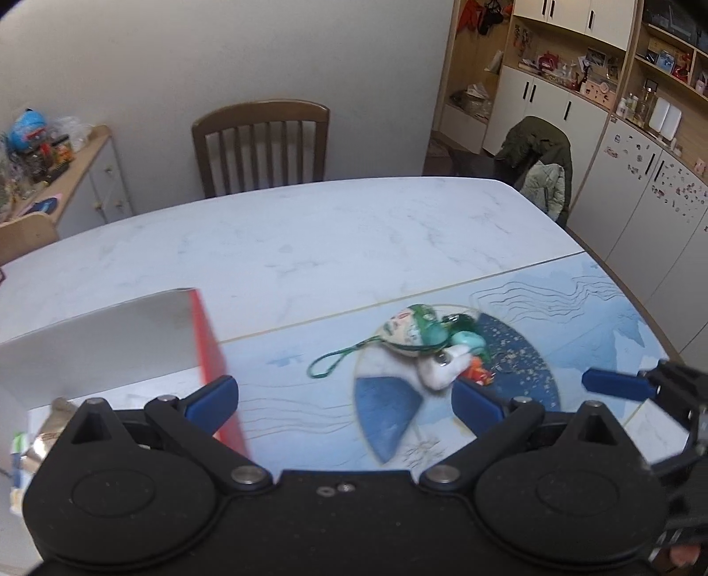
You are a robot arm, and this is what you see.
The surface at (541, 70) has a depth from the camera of 166.2 cm.
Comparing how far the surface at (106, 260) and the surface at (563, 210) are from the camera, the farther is the surface at (563, 210).
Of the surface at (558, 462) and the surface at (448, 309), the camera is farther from the surface at (448, 309).
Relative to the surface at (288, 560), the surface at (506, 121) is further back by 198.1 cm.
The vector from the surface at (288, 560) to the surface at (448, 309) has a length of 37.8 cm.
